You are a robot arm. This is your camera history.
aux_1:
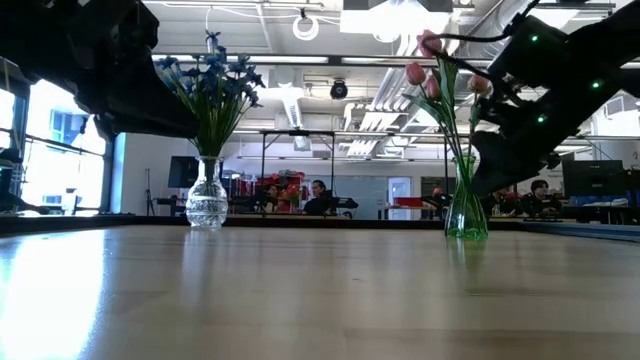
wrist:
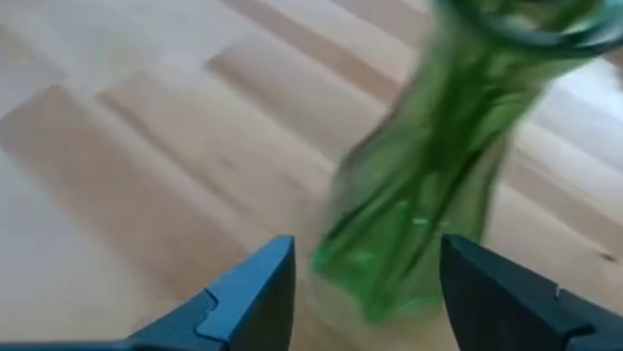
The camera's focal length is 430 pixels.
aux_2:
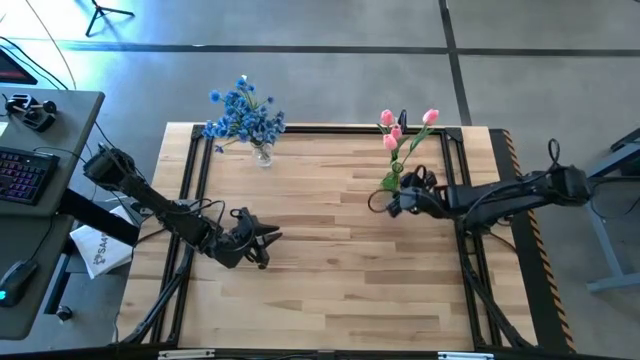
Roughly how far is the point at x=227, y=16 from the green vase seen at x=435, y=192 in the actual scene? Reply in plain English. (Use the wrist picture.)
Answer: 18.0 centimetres or so.
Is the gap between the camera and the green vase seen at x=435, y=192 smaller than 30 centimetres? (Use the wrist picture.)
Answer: yes
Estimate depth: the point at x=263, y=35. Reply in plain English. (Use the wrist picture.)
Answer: Close to 25.2 centimetres.
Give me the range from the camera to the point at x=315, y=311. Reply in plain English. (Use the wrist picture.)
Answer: Roughly 17.5 centimetres from the viewpoint.
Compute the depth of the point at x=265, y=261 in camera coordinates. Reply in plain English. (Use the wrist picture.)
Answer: The point at x=265, y=261 sits about 8.8 centimetres away.
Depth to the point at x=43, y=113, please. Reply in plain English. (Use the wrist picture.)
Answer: I'd say 21.5 centimetres.
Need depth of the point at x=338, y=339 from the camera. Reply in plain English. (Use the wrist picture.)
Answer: The point at x=338, y=339 sits about 17.0 centimetres away.
